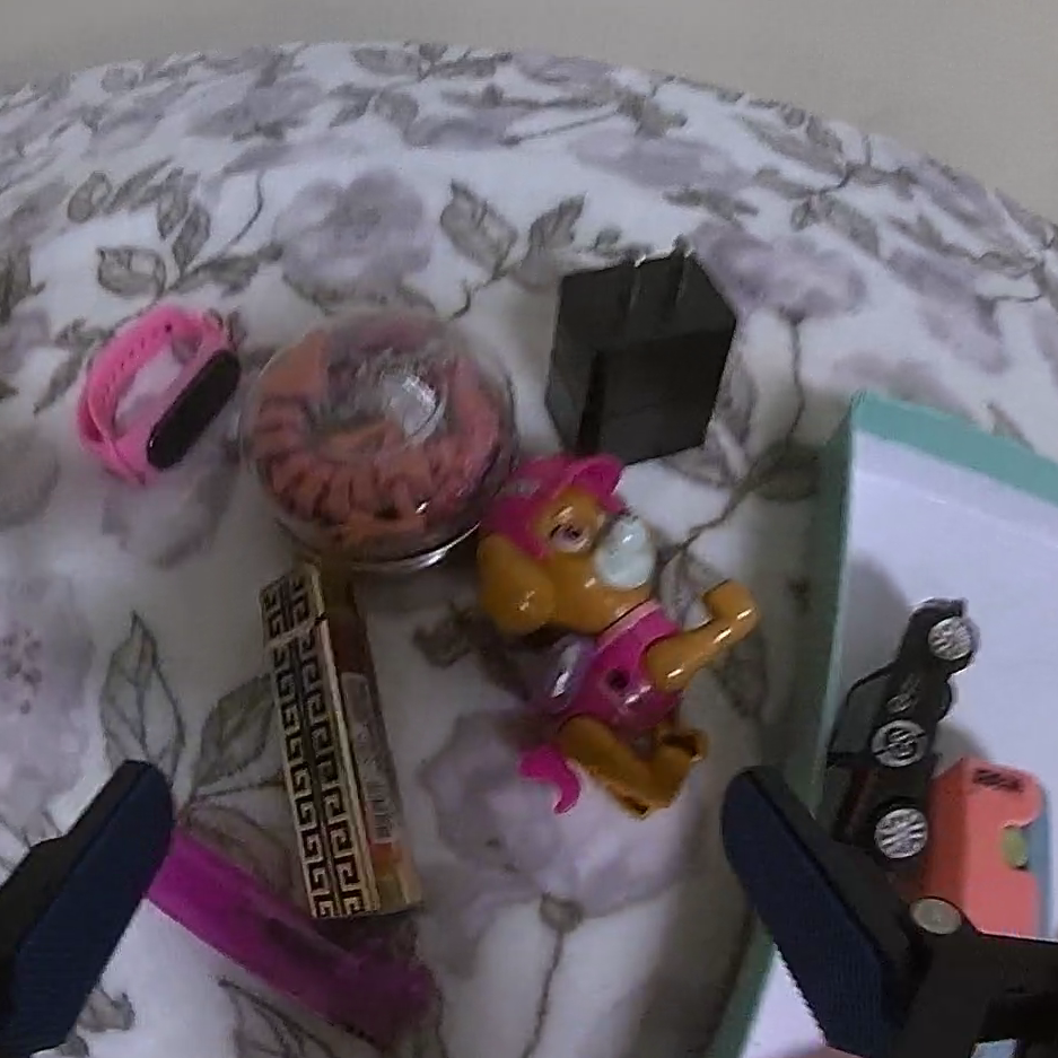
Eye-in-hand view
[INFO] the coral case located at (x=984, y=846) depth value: 10.5 cm.
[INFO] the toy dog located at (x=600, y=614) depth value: 13.8 cm.
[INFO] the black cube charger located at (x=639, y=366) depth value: 14.9 cm.
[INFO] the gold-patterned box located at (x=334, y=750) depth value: 13.9 cm.
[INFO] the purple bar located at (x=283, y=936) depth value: 13.2 cm.
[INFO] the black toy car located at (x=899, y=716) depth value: 11.9 cm.
